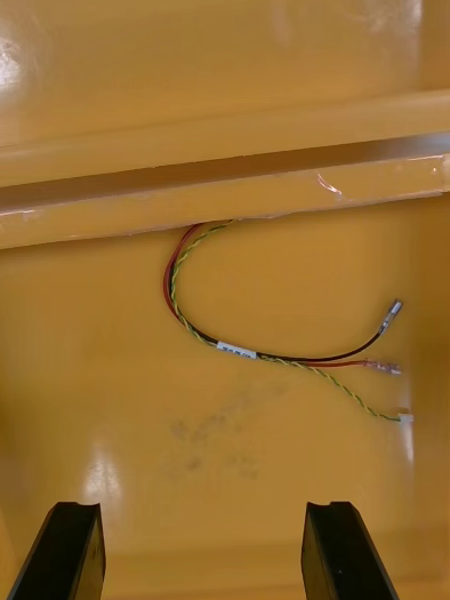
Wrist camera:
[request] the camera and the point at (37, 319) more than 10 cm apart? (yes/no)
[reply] Yes.
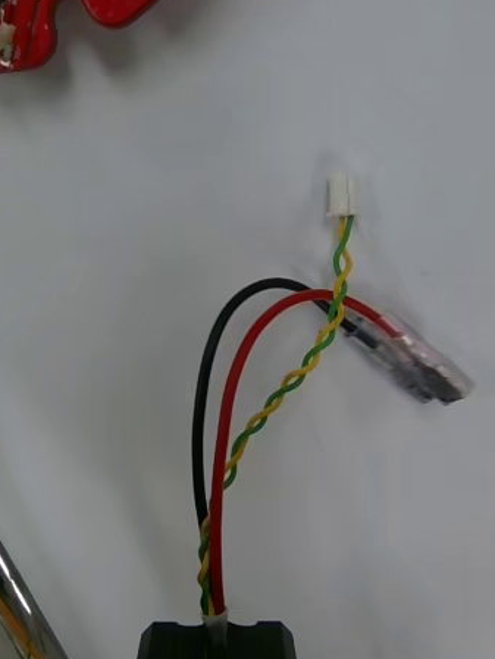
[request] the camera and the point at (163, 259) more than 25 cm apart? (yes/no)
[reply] No.
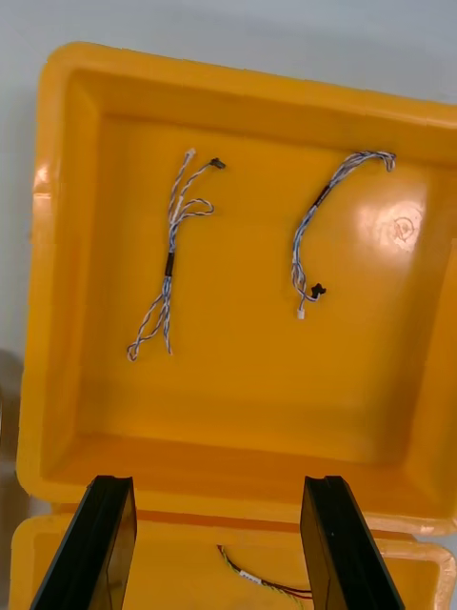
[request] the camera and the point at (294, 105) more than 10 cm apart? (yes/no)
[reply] Yes.
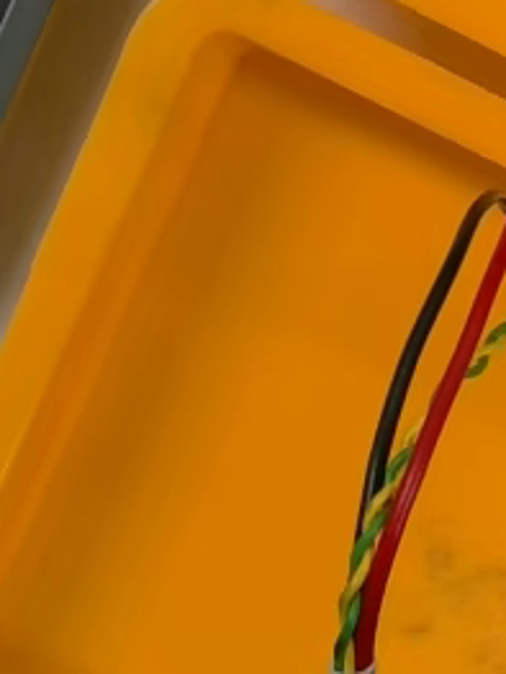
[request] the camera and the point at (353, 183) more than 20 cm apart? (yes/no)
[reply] Yes.
